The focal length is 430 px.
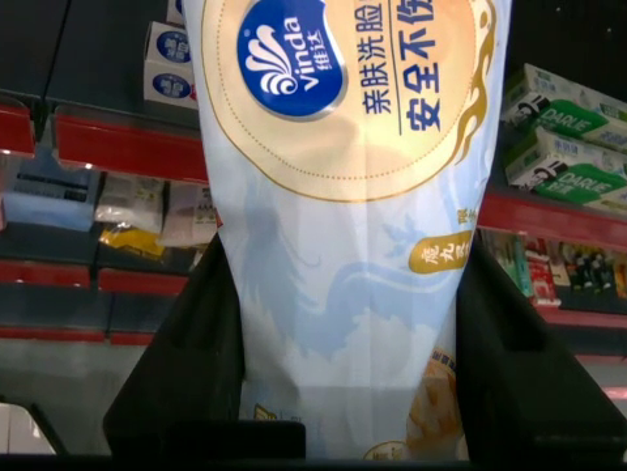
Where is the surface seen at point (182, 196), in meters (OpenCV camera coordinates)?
(-0.219, -0.063, 0.706)

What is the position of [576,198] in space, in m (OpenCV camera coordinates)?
(0.279, -0.039, 0.457)

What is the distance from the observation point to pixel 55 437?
0.962 metres

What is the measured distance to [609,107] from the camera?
47.9 centimetres

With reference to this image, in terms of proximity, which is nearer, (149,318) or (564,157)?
(564,157)

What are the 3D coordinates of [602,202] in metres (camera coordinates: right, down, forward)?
(0.314, -0.036, 0.467)

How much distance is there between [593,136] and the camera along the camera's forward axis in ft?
1.599

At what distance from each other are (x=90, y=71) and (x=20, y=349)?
37.09 inches

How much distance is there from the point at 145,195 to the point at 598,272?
1.029 meters

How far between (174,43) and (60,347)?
3.203ft

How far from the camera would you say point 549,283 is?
967mm

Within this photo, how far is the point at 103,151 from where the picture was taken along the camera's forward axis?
1.051 feet

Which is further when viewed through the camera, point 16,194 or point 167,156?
point 16,194

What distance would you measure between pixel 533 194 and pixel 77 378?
1.058 metres

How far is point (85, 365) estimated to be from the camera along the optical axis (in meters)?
1.029

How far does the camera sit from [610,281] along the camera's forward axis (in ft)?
3.400

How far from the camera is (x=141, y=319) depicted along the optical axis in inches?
40.29

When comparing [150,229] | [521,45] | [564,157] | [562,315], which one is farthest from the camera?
[562,315]

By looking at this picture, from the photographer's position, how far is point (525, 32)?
54.9 centimetres

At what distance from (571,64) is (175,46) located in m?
0.520

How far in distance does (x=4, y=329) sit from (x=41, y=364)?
124mm

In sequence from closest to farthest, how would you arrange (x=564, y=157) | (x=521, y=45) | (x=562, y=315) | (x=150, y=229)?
1. (x=564, y=157)
2. (x=521, y=45)
3. (x=150, y=229)
4. (x=562, y=315)

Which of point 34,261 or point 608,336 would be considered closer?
point 34,261
